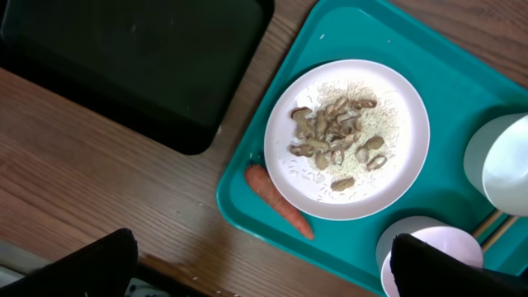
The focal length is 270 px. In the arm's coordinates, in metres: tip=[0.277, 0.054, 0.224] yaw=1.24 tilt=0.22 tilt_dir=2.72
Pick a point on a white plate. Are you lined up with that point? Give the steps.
White plate: pixel (301, 181)
Going straight down, the gripper lands at: (259, 132)
Error right in the picture ~ 0.051 m
Error up in the picture ~ -0.060 m
Picture right, in the arm's axes = (cos(yaw), sin(yaw)) = (cos(1.24), sin(1.24)) = (0.325, 0.946)
Picture up, in the arm's axes = (-sin(yaw), cos(yaw)) = (-0.946, 0.325)
Move = error right * picture right + error up * picture up = 0.051 * (0.325, 0.946) + (-0.060) * (-0.946, 0.325) = (0.073, 0.029) m
Target = tip + move = (0.277, 0.054) + (0.073, 0.029) = (0.350, 0.083) m
Distance to move = sqrt(0.073**2 + 0.029**2) = 0.079 m
Lined up (within 0.02 m)? 0.079 >= 0.02, so no
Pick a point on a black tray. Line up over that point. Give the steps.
Black tray: pixel (145, 58)
Going straight down, the gripper lands at: (259, 132)
Error right in the picture ~ -0.128 m
Error up in the picture ~ 0.081 m
Picture right, in the arm's axes = (cos(yaw), sin(yaw)) = (cos(1.24), sin(1.24)) = (0.325, 0.946)
Picture up, in the arm's axes = (-sin(yaw), cos(yaw)) = (-0.946, 0.325)
Move = error right * picture right + error up * picture up = -0.128 * (0.325, 0.946) + 0.081 * (-0.946, 0.325) = (-0.118, -0.095) m
Target = tip + move = (0.277, 0.054) + (-0.118, -0.095) = (0.159, -0.041) m
Distance to move = sqrt((-0.118)**2 + (-0.095)**2) = 0.151 m
Lined up before the move (within 0.02 m)? 0.151 >= 0.02, so no
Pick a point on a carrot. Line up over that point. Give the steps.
Carrot: pixel (257, 176)
Going straight down, the gripper lands at: (259, 132)
Error right in the picture ~ -0.002 m
Error up in the picture ~ -0.046 m
Picture right, in the arm's axes = (cos(yaw), sin(yaw)) = (cos(1.24), sin(1.24)) = (0.325, 0.946)
Picture up, in the arm's axes = (-sin(yaw), cos(yaw)) = (-0.946, 0.325)
Move = error right * picture right + error up * picture up = -0.002 * (0.325, 0.946) + (-0.046) * (-0.946, 0.325) = (0.043, -0.017) m
Target = tip + move = (0.277, 0.054) + (0.043, -0.017) = (0.320, 0.037) m
Distance to move = sqrt(0.043**2 + (-0.017)**2) = 0.046 m
Lined up before the move (within 0.02 m)? 0.046 >= 0.02, so no
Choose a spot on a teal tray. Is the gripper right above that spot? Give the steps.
Teal tray: pixel (355, 29)
Going straight down, the gripper lands at: (259, 132)
Error right in the picture ~ 0.101 m
Error up in the picture ~ 0.115 m
Picture right, in the arm's axes = (cos(yaw), sin(yaw)) = (cos(1.24), sin(1.24)) = (0.325, 0.946)
Picture up, in the arm's axes = (-sin(yaw), cos(yaw)) = (-0.946, 0.325)
Move = error right * picture right + error up * picture up = 0.101 * (0.325, 0.946) + 0.115 * (-0.946, 0.325) = (-0.076, 0.133) m
Target = tip + move = (0.277, 0.054) + (-0.076, 0.133) = (0.201, 0.187) m
Distance to move = sqrt((-0.076)**2 + 0.133**2) = 0.153 m
Lined up (within 0.02 m)? 0.153 >= 0.02, so no
